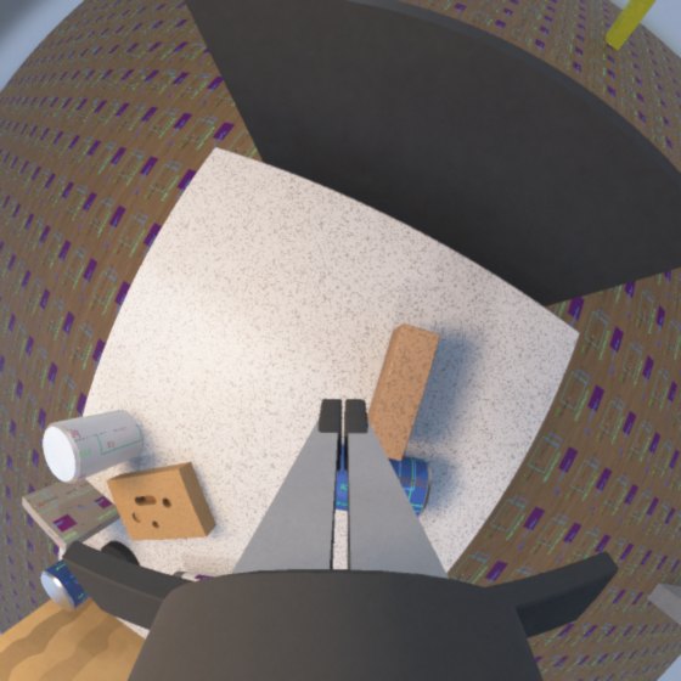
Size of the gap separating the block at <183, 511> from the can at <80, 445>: 1.9 cm
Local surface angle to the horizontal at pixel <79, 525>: 90 deg
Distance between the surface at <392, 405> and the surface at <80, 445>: 30.5 cm
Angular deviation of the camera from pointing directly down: 4 deg
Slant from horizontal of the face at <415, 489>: 22 deg
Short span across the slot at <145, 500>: 1.2 cm
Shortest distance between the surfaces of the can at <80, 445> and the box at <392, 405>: 27.4 cm
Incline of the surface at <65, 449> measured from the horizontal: 1 deg
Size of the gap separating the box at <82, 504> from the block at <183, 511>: 2.6 cm
